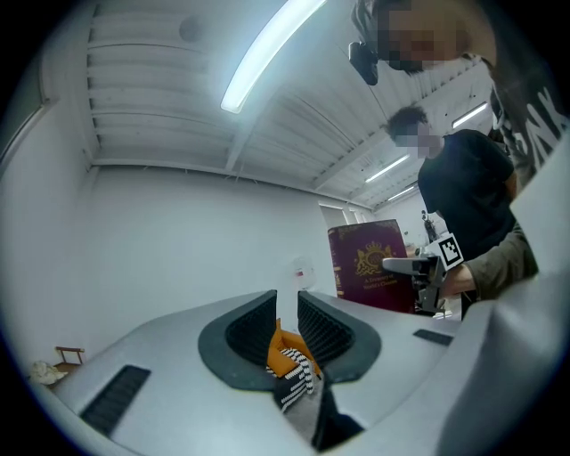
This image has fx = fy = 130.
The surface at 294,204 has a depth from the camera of 257 cm.
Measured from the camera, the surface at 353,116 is 144 cm away.
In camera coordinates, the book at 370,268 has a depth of 21 cm.
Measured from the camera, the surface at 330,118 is 145 cm away.
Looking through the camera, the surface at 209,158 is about 156 cm away.
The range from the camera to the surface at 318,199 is 323 cm.
